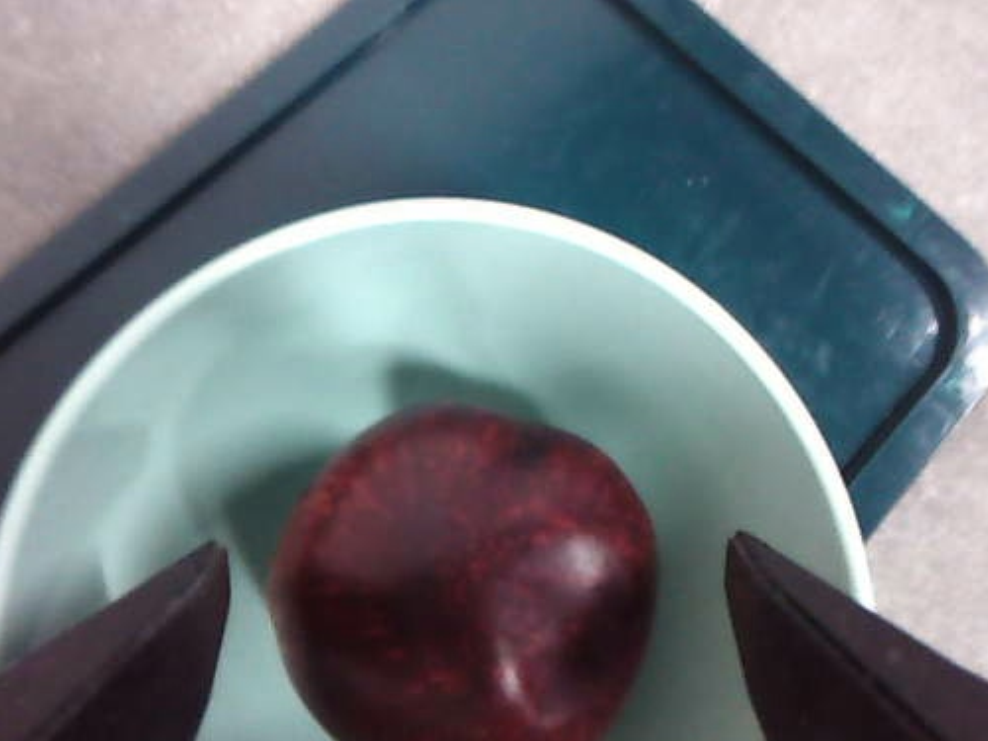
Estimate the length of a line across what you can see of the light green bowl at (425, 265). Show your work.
Actual size ≈ 12.0 cm
Opposite edges: (2, 509), (852, 509)
Apparent size = 852 - 2 = 850 px
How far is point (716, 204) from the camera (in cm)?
20.7
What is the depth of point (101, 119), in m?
0.20
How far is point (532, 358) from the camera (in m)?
0.18
